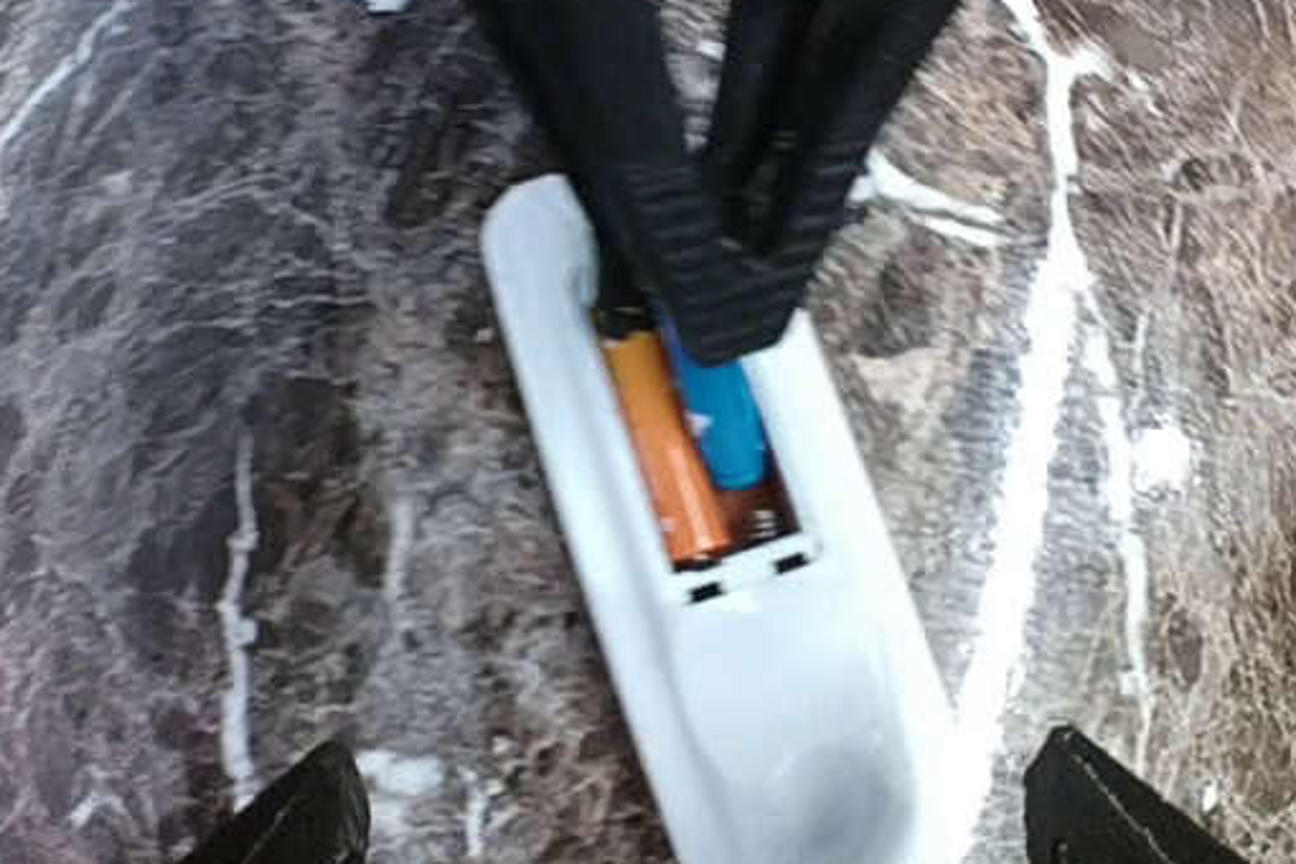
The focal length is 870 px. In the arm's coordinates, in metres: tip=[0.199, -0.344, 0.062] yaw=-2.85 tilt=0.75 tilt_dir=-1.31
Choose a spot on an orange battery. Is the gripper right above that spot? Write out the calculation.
Orange battery: pixel (669, 456)
Where the gripper would land: (695, 757)
Offset right in the image ≈ -0.004 m
Offset up in the image ≈ 0.046 m
Image right, in the arm's axes = (cos(yaw), sin(yaw)) = (cos(-2.85), sin(-2.85)) = (-0.958, -0.287)
Image up, in the arm's axes = (-sin(yaw), cos(yaw)) = (0.287, -0.958)
Move = offset right * image right + offset up * image up = -0.004 * (-0.958, -0.287) + 0.046 * (0.287, -0.958) = (0.017, -0.043) m
Target = tip + move = (0.199, -0.344) + (0.017, -0.043) = (0.216, -0.387) m
Length of the move = sqrt(0.017^2 + (-0.043)^2) = 0.046 m
Lined up (within 0.02 m)? 0.046 >= 0.02, so no
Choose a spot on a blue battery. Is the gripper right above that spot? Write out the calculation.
Blue battery: pixel (728, 423)
Where the gripper would land: (695, 757)
Offset right in the image ≈ 0.005 m
Offset up in the image ≈ 0.051 m
Image right, in the arm's axes = (cos(yaw), sin(yaw)) = (cos(-2.85), sin(-2.85)) = (-0.958, -0.287)
Image up, in the arm's axes = (-sin(yaw), cos(yaw)) = (0.287, -0.958)
Move = offset right * image right + offset up * image up = 0.005 * (-0.958, -0.287) + 0.051 * (0.287, -0.958) = (0.010, -0.050) m
Target = tip + move = (0.199, -0.344) + (0.010, -0.050) = (0.209, -0.394) m
Length of the move = sqrt(0.010^2 + (-0.050)^2) = 0.051 m
Lined up (within 0.02 m)? 0.051 >= 0.02, so no
